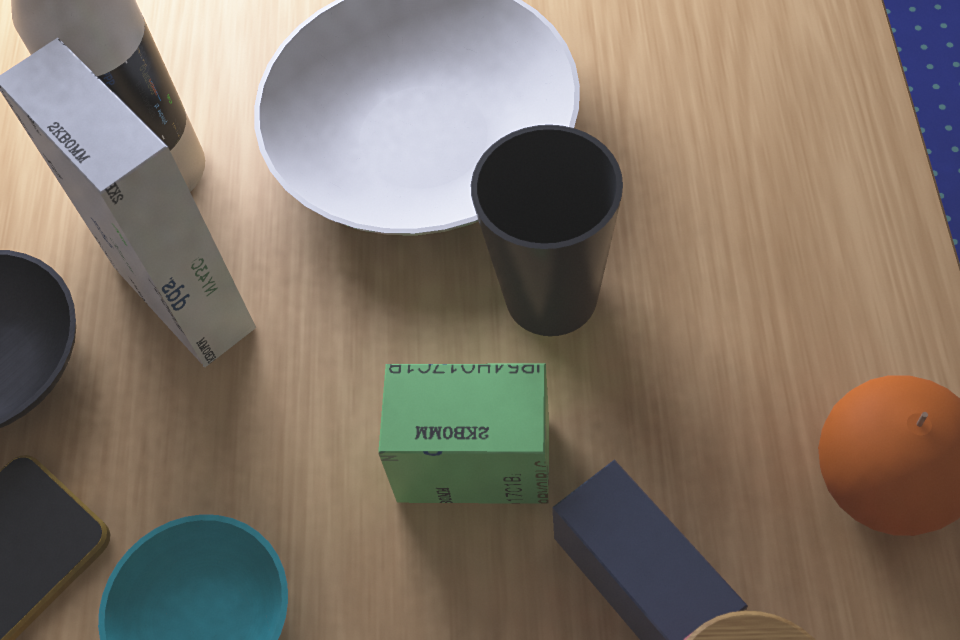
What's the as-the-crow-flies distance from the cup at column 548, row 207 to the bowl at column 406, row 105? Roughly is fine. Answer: 144 millimetres.
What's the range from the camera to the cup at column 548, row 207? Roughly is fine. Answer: 630 millimetres.
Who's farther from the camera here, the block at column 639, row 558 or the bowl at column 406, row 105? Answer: The bowl.
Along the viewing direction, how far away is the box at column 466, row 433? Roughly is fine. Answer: 550 millimetres.
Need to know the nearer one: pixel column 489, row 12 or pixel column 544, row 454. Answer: Pixel column 544, row 454.
